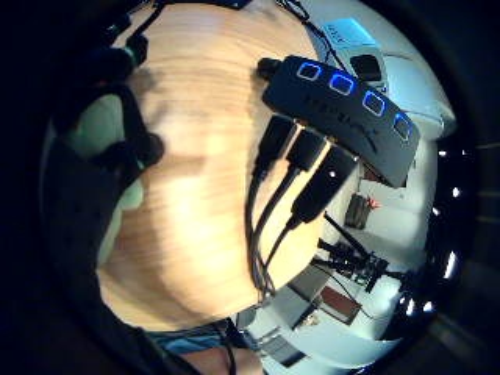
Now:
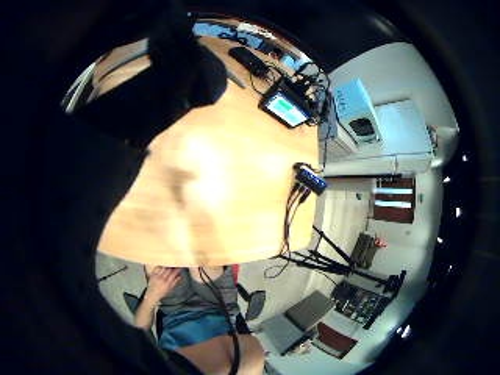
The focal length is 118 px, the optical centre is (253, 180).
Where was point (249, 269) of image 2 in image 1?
hidden
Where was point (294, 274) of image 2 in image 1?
hidden
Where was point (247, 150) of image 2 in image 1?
out of view
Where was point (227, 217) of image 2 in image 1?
out of view
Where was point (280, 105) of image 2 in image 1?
out of view
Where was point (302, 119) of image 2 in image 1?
out of view
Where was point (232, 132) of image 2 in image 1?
out of view
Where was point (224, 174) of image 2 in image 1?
out of view
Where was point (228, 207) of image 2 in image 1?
out of view
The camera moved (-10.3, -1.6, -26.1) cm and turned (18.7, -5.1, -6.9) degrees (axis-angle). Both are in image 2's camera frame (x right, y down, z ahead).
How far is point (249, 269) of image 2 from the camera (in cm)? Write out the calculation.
Same point in image 1: hidden, so can't triangulate
Depth by eye ≈ 103.3 cm
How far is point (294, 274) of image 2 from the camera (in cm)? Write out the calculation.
Same point in image 1: hidden, so can't triangulate
Depth by eye ≈ 123.4 cm
